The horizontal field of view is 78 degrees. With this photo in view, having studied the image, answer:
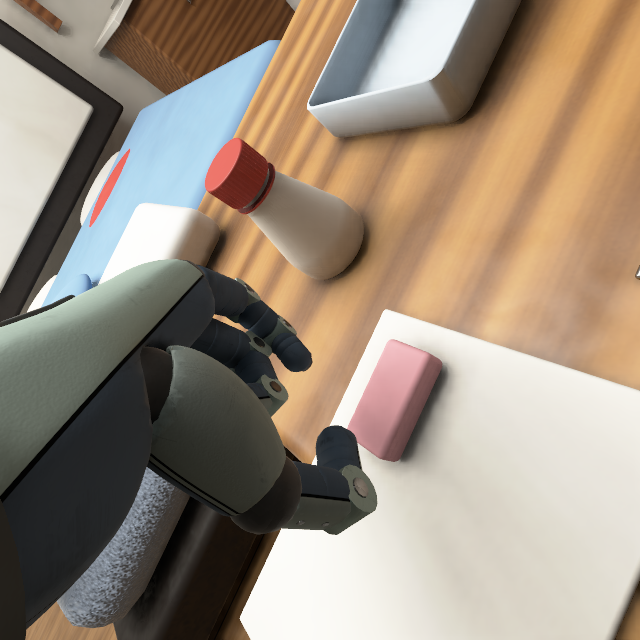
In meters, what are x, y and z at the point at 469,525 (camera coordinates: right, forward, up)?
(0.056, 0.146, -0.076)

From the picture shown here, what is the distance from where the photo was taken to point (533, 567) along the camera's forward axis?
0.129 meters

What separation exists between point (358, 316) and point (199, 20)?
112.04 inches

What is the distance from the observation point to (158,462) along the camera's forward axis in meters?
0.077

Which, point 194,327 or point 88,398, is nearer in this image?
point 88,398

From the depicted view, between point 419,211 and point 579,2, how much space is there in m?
0.127

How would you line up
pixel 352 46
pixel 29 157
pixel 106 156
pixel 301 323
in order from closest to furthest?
pixel 301 323, pixel 352 46, pixel 29 157, pixel 106 156

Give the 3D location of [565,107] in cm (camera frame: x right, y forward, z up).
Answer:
(11.5, 18.4, 10.0)

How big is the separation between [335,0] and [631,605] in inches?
20.07

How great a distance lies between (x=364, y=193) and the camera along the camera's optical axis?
0.263 meters

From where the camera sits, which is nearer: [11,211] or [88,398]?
[88,398]

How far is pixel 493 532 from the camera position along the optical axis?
0.140 meters

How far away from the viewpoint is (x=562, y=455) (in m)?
0.134

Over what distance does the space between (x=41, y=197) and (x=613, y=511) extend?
282.9cm

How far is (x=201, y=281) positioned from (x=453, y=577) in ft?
0.451

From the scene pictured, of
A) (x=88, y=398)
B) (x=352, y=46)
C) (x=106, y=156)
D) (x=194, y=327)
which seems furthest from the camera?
(x=106, y=156)

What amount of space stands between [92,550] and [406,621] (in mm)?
138

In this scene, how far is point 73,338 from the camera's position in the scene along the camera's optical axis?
0.066 metres

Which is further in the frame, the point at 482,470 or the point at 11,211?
the point at 11,211

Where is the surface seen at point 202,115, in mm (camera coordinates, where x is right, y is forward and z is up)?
(-336, 1122, 584)

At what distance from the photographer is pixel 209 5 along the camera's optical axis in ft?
7.673

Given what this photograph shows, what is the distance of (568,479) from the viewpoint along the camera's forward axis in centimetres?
13.1

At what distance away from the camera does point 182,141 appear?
1169 millimetres
